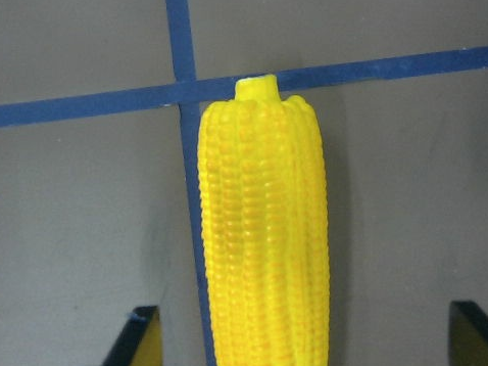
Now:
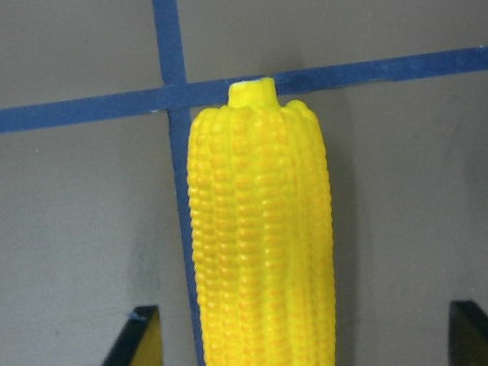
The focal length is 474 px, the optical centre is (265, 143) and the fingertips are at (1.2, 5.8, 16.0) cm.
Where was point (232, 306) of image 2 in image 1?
[237, 277]
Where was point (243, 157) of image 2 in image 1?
[248, 144]
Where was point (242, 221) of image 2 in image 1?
[247, 201]
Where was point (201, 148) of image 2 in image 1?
[211, 137]
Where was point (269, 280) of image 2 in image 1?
[271, 254]
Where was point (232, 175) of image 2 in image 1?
[238, 160]
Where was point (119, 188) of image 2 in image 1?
[134, 175]
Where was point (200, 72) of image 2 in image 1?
[209, 70]
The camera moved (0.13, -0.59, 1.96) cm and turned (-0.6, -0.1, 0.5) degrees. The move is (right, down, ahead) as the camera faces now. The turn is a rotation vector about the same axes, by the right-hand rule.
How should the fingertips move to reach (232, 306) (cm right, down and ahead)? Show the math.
In image 1: (237, 277)
Lens distortion: small
Corrected for the turn = (237, 277) rotated by (0.6, 0.1, -0.5) degrees = (239, 272)
Parallax in y = 272 - 306 = -34 px
Pixels from centre = 272 - 143 = 129 px
Depth = (focal length · move down - pixels from centre · move ahead) / parallax = (474 · (-0.59) - 129 · 1.96) / (-34) = (-279.66 - 252.84) / (-34) = -532.5 / (-34) = 15.7 cm
Right of the camera = (x - centre x) · depth / focal length = (232 - 265) · 15.7 / 474 = -1.1 cm
Down from the camera = (y - centre y) · depth / focal length = (306 - 143) · 15.7 / 474 = 5.4 cm
Offset = (right, down, depth) - fingertips = (-1.1, 5.4, 15.7) - (1.2, 5.8, 16.0) = (-2.3, -0.4, -0.3) cm
Would the fingertips close on that exact spot? maybe
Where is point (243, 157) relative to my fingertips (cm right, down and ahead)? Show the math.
In image 1: (248, 144)
Lens distortion: small
Corrected for the turn = (248, 144) rotated by (0.6, 0.1, -0.5) degrees = (249, 139)
Parallax in y = 139 - 157 = -18 px
Pixels from centre = 139 - 143 = -4 px
Depth = (focal length · move down - pixels from centre · move ahead) / parallax = (474 · (-0.59) - (-4) · 1.96) / (-18) = (-279.66 - (-7.84)) / (-18) = -271.82 / (-18) = 15.1 cm
Right of the camera = (x - centre x) · depth / focal length = (243 - 265) · 15.1 / 474 = -0.7 cm
Down from the camera = (y - centre y) · depth / focal length = (157 - 143) · 15.1 / 474 = 0.4 cm
Offset = (right, down, depth) - fingertips = (-0.7, 0.4, 15.1) - (1.2, 5.8, 16.0) = (-1.9, -5.4, -0.9) cm
Would the fingertips close on that exact spot? no
